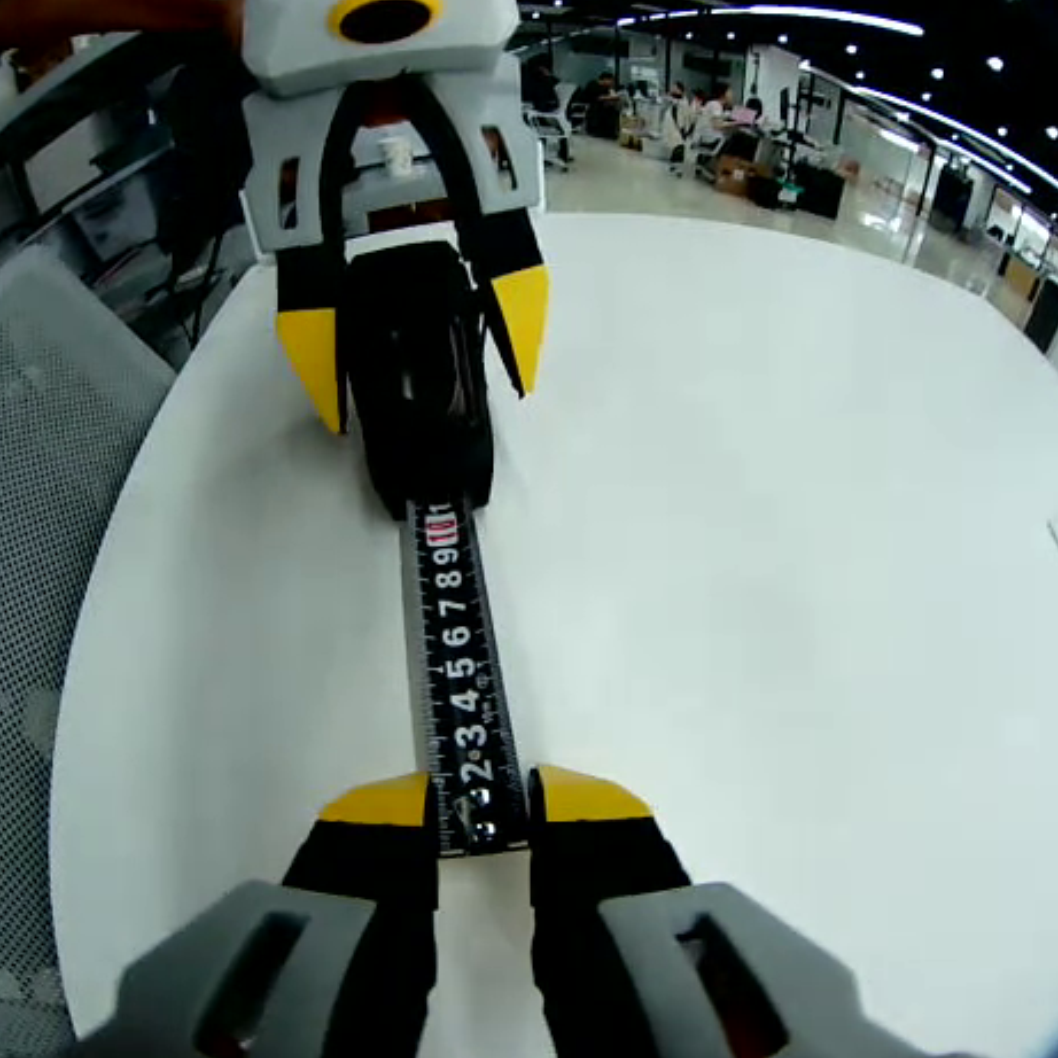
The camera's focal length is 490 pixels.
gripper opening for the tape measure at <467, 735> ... 2.4 cm
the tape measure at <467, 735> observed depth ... 12.0 cm
